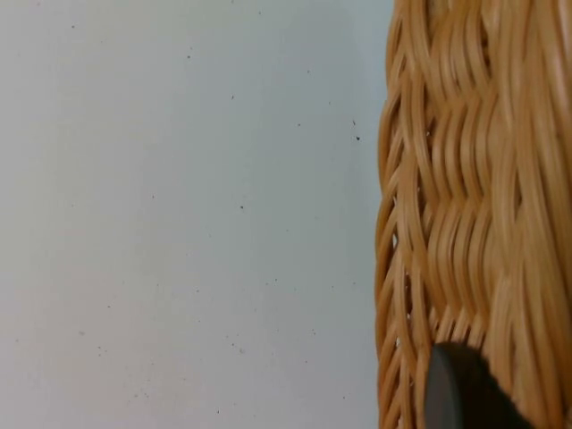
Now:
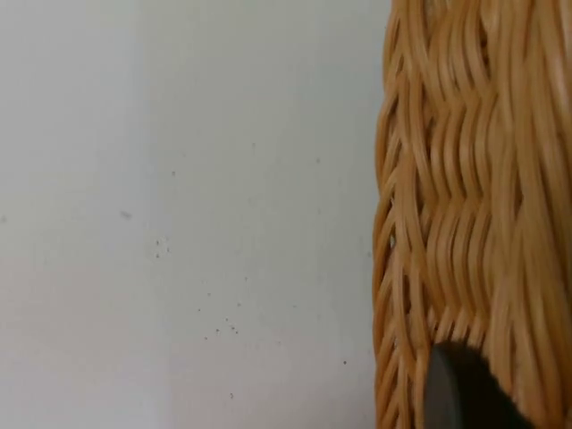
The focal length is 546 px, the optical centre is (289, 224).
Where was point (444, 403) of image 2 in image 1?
on the gripper
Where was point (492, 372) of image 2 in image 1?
on the gripper
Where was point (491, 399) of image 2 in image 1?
on the gripper
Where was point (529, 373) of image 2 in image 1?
on the gripper
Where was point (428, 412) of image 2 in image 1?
on the gripper
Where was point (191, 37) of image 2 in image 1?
[129, 222]
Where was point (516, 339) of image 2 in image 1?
moved
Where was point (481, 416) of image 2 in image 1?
on the gripper
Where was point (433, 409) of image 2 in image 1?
on the gripper
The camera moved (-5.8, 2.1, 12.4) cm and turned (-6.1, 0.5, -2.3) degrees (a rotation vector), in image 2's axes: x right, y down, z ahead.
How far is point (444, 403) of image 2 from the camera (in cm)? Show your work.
Match in image 1: it moves with the camera, so can't triangulate
Depth ≈ 10.1 cm
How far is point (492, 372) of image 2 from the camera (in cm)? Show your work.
Match in image 1: it moves with the camera, so can't triangulate
Depth ≈ 10.1 cm
